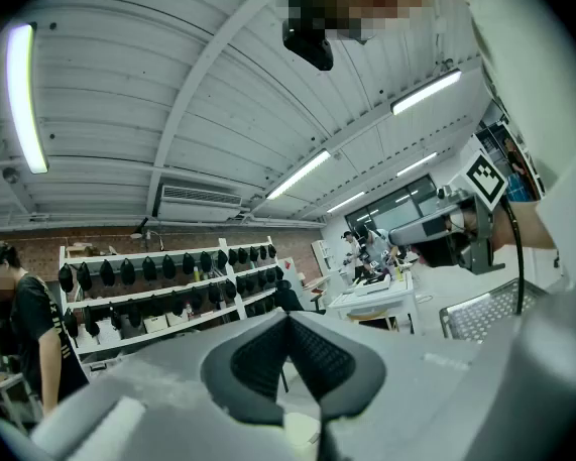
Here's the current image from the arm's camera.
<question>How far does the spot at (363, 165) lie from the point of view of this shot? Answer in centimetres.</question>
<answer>That's 301.4 centimetres.</answer>
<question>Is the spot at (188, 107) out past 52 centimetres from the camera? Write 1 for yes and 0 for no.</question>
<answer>1</answer>
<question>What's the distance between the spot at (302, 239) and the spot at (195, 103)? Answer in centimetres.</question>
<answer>About 411.5 centimetres.</answer>
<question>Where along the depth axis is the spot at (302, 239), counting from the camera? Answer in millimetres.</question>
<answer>4653 millimetres, roughly.</answer>
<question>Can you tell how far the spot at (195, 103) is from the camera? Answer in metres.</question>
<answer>That's 1.005 metres.</answer>
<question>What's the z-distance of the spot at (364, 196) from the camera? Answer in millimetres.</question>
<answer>About 4805 millimetres.</answer>
